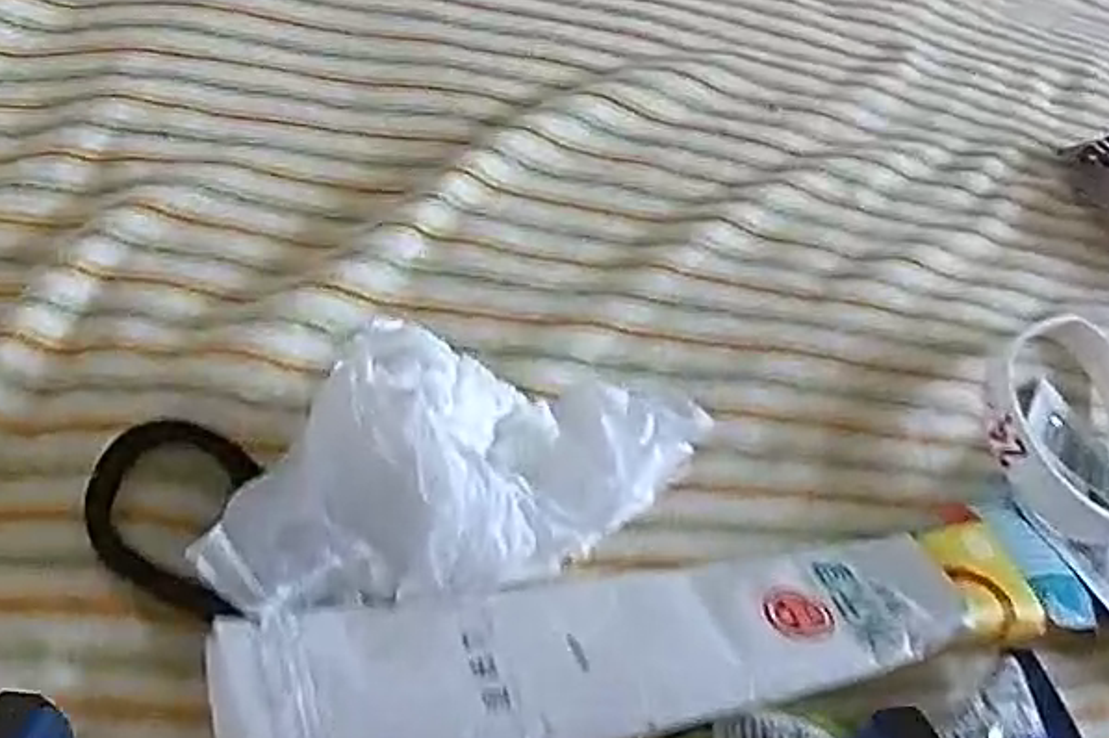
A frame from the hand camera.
In photo terms, if a rope tied to the yellow striped towel at [258, 134] is pulled leftwards, does the yellow striped towel at [258, 134] move toward the centre or away from the centre?

away from the centre

If a curtain were drawn across the photo starting from the left edge, would the yellow striped towel at [258, 134] be hidden before the centre is?

yes

